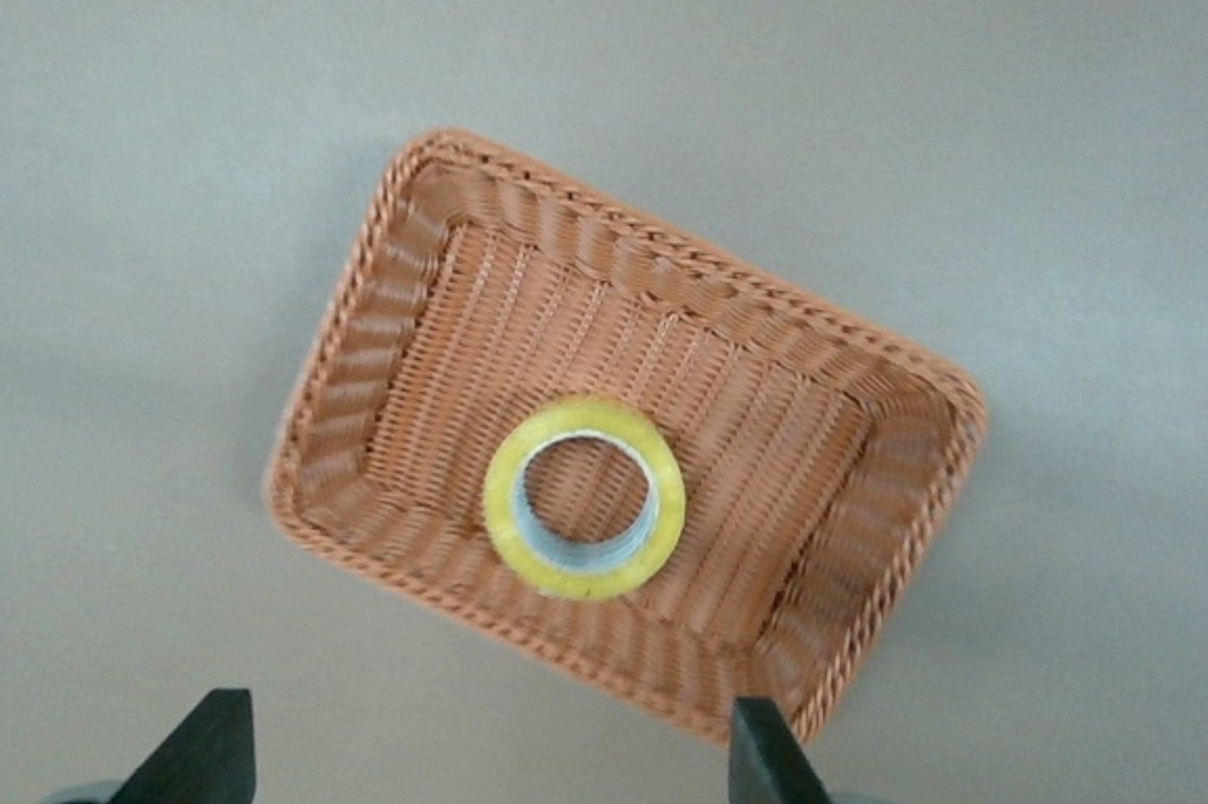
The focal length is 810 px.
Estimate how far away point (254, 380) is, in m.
0.510
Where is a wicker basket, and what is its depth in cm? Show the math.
Position in the image: (503, 289)
Edges: (329, 311), (906, 585)
Size in pixels = √((906 - 329)² + (585 - 311)²) = 639 px
Real size ≈ 34.5 cm
Depth = focal length × real size / size in pixels = 810 × 34.5 / 639 = 43.7 cm
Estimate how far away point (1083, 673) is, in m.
0.506
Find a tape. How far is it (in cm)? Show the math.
Position in the image: (568, 570)
Edges: (500, 557), (666, 446)
Size in pixels = √((666 - 500)² + (557 - 446)²) = 200 px
Real size ≈ 11.3 cm
Depth = focal length × real size / size in pixels = 810 × 11.3 / 200 = 45.8 cm
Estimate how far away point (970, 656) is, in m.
0.509
